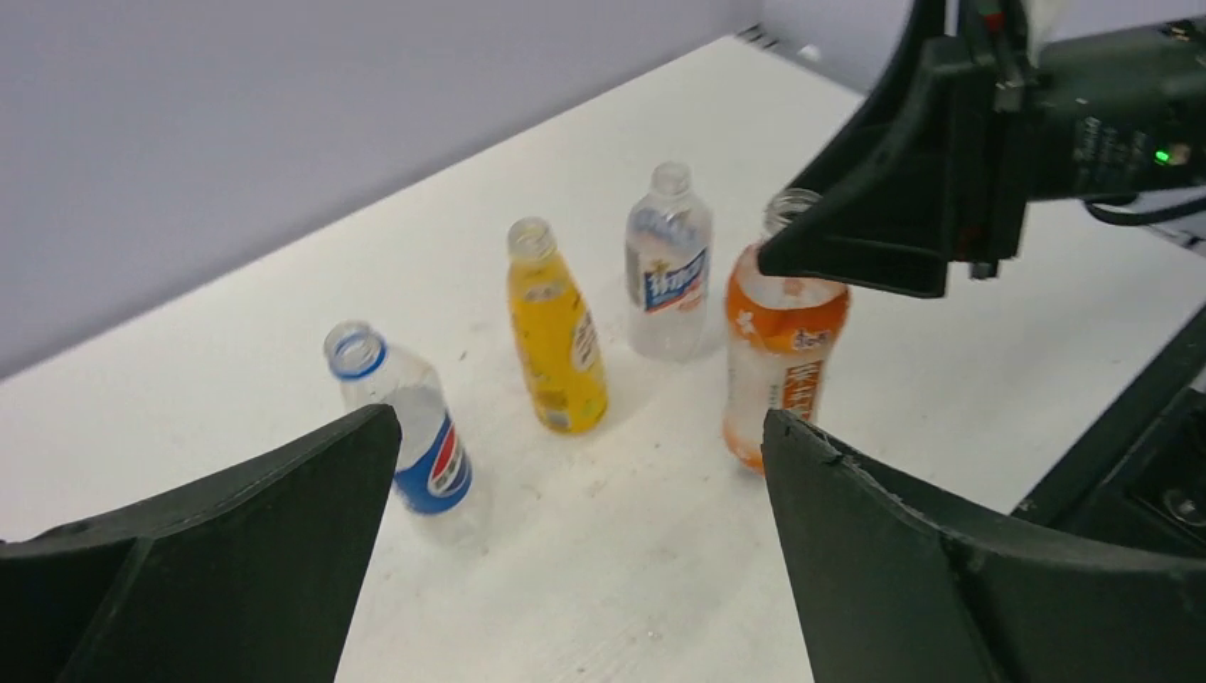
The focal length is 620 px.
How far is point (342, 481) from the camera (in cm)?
11.8
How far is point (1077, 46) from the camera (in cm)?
20.9
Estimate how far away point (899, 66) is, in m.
0.24
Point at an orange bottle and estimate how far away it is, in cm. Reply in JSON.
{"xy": [785, 312], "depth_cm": 29.9}
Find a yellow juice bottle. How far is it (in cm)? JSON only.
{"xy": [551, 313], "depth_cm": 41.9}
